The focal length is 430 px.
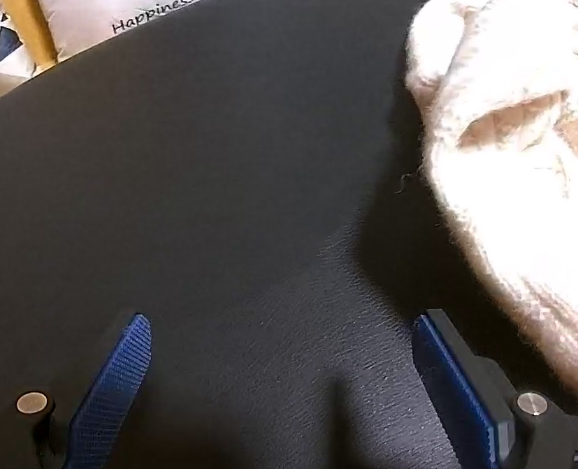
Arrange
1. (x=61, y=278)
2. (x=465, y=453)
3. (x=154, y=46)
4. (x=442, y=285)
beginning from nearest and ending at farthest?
(x=465, y=453) < (x=442, y=285) < (x=61, y=278) < (x=154, y=46)

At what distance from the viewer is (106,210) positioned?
0.831 feet

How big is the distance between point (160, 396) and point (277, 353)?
2.32 inches

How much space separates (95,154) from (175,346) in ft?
0.54

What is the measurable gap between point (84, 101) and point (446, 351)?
0.34 metres

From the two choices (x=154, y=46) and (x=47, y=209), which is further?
(x=154, y=46)

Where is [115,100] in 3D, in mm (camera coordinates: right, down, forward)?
(-141, -107, 317)

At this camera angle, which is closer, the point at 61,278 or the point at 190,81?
the point at 61,278

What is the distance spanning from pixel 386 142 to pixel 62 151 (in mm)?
237

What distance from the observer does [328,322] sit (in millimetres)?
194

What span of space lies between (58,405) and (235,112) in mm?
238

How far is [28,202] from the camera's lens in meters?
0.27

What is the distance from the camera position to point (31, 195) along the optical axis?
0.28 metres

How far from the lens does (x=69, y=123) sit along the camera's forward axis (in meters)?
0.31

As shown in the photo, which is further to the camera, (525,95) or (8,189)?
(8,189)

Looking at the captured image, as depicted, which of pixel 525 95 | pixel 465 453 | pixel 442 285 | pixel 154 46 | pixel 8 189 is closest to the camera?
pixel 465 453

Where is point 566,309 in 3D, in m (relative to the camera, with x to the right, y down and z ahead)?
(0.092, 0.026, 0.120)

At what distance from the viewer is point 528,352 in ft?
0.55

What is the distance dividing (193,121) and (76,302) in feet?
0.47

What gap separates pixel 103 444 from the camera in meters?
0.08

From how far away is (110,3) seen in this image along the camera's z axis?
64.1cm

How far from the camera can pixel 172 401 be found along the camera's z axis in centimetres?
18.4

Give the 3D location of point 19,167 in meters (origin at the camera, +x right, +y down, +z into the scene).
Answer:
(-0.218, -0.051, 0.296)
